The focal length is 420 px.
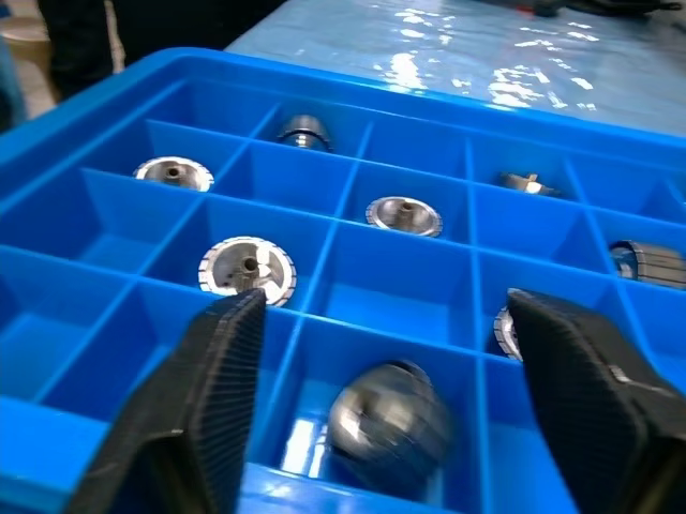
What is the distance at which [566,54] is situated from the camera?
1.861 feet

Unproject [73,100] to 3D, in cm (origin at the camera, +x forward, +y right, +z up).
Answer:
(18.4, -11.5, 6.8)

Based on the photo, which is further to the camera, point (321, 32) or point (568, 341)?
point (321, 32)

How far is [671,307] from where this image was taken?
0.155 meters

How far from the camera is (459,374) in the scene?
0.131m

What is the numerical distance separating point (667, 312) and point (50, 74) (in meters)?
1.267

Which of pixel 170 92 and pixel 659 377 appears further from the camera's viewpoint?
pixel 170 92

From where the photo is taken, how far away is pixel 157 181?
0.189 m

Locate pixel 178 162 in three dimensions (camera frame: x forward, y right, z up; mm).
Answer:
(193, -72, 43)

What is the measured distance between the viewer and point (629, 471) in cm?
6.0

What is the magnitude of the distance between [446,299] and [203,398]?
128 mm

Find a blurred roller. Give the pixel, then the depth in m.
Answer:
(388, 428), 0.114 m

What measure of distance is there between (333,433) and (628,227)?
0.161 metres

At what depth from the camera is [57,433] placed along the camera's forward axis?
0.085m

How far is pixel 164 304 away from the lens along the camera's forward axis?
138 mm

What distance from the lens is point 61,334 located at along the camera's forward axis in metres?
0.147

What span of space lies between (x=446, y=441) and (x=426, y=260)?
2.74 inches
